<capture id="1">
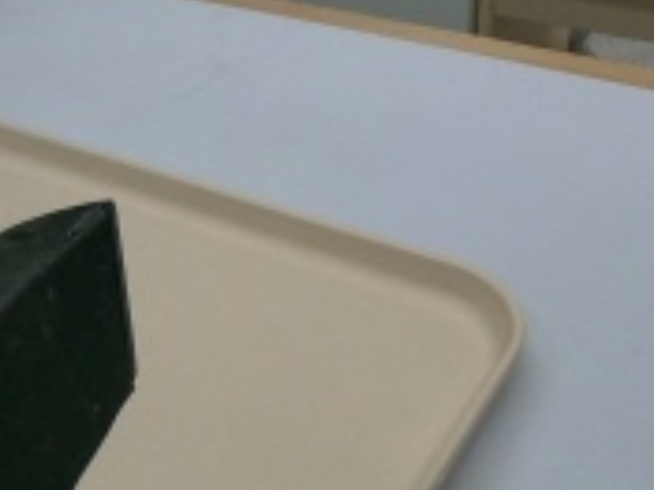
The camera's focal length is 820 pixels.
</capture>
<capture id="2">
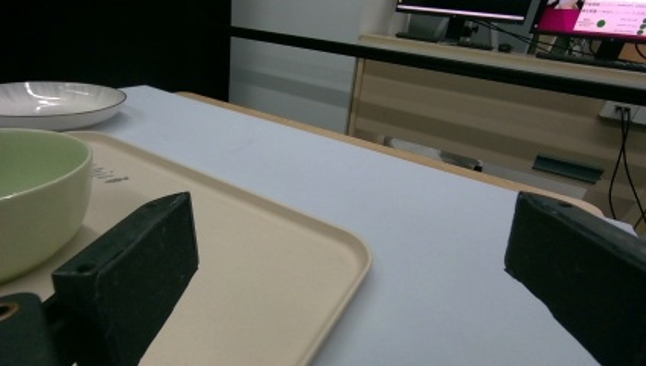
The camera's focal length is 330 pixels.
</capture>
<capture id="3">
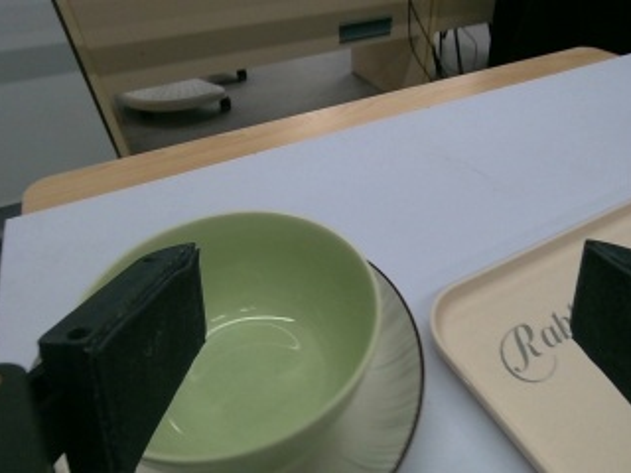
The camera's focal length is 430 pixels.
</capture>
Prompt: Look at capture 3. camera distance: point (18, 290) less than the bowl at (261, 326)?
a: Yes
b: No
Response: b

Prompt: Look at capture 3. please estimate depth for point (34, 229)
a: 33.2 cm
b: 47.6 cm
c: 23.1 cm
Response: a

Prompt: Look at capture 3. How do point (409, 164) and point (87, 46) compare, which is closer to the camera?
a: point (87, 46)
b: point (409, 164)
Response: b

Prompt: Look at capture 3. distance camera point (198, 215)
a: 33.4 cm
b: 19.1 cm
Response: a

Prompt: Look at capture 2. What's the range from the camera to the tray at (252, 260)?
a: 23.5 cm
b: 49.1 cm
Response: a

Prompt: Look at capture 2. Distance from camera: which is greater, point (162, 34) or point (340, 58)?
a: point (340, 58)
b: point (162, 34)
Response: a

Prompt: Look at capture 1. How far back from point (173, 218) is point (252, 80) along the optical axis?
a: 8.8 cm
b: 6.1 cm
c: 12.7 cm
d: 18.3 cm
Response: c

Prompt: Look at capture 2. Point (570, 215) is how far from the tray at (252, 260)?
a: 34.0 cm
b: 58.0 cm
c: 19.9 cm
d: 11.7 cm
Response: c

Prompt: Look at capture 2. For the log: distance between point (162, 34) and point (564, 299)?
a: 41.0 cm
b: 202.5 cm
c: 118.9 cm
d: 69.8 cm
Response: c

